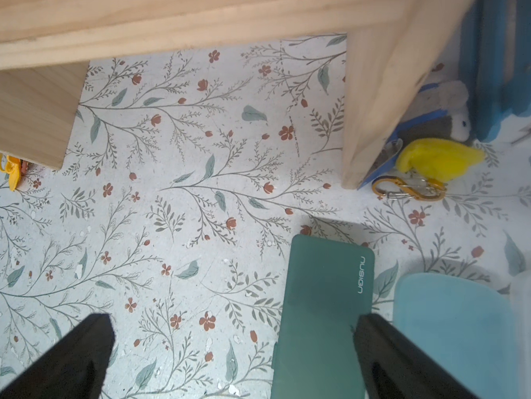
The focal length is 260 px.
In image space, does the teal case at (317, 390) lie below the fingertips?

yes

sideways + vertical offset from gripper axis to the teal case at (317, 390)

right by 2.5 inches; down by 5.4 inches

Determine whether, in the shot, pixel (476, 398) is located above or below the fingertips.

below

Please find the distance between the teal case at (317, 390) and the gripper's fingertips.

about 6.3 inches

